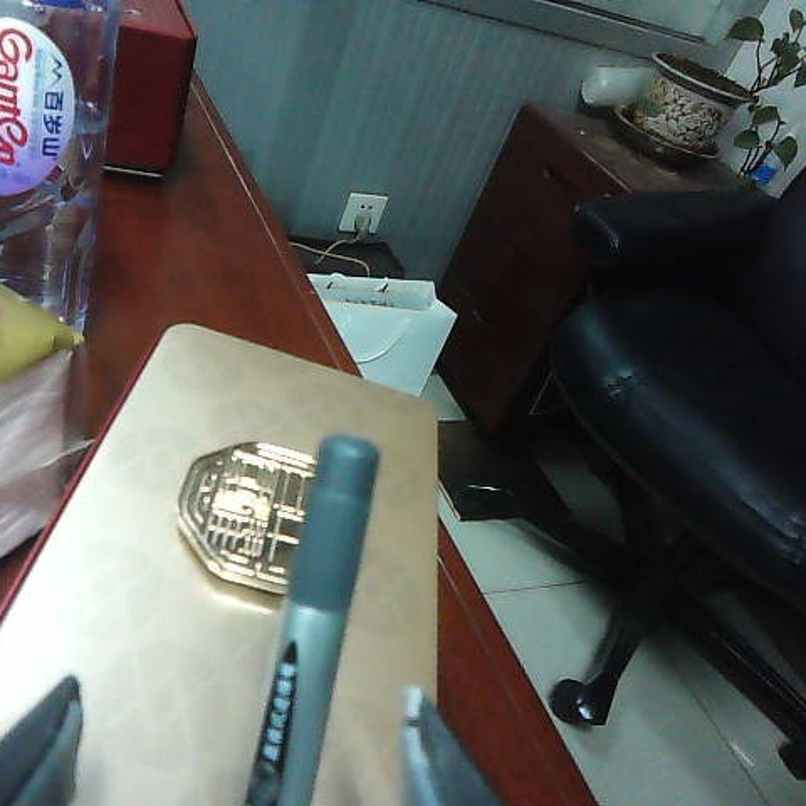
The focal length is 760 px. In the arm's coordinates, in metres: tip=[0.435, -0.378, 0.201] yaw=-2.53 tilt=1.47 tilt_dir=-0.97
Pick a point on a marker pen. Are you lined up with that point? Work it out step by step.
Marker pen: at (323, 575)
Where the gripper would land if lowered vertically: (232, 742)
Offset right in the image: about 0.009 m
Offset up in the image: about 0.011 m
Image right, in the arm's axes = (cos(yaw), sin(yaw)) = (cos(-2.53), sin(-2.53)) = (-0.819, -0.574)
Image up, in the arm's axes = (-sin(yaw), cos(yaw)) = (0.574, -0.819)
Move = offset right * image right + offset up * image up = 0.009 * (-0.819, -0.574) + 0.011 * (0.574, -0.819) = (-0.001, -0.014) m
New position = tip + move = (0.435, -0.378) + (-0.001, -0.014) = (0.434, -0.392) m
Distance to move = sqrt((-0.001)^2 + (-0.014)^2) = 0.014 m
Lined up (within 0.02 m)? 0.014 < 0.02, so yes
